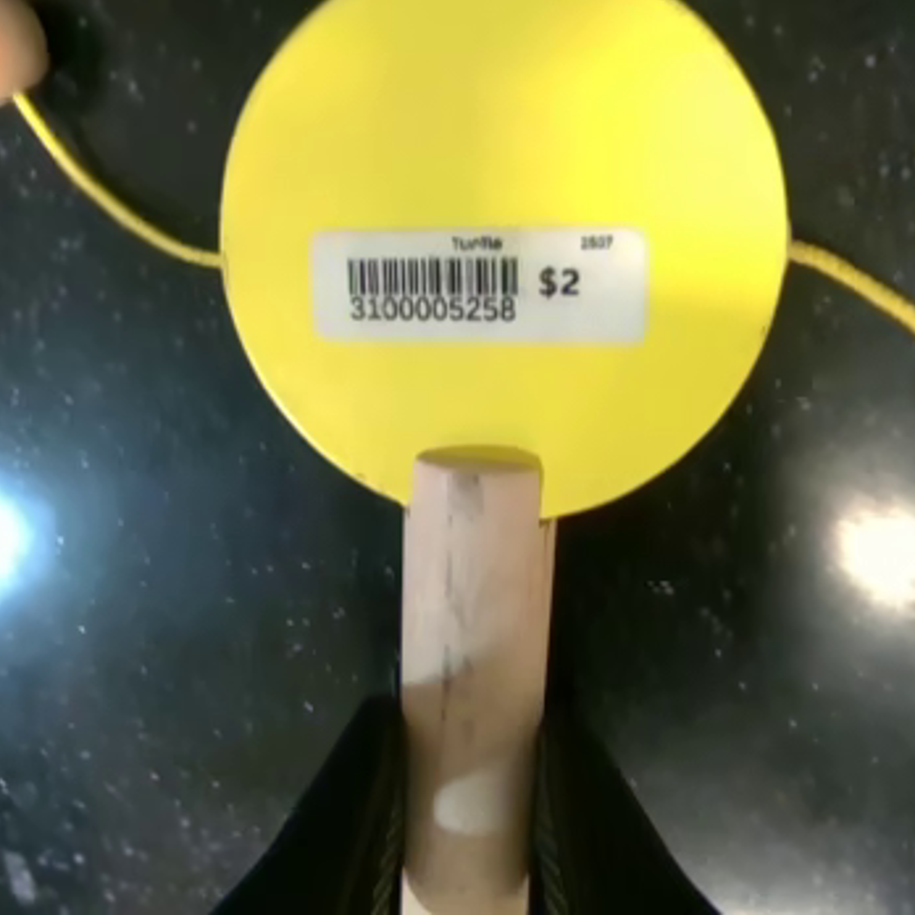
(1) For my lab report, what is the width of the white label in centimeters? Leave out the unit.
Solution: 1.0
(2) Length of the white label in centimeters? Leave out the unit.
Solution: 3.2
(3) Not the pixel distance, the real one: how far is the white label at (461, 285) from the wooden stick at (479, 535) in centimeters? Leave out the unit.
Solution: 2.4
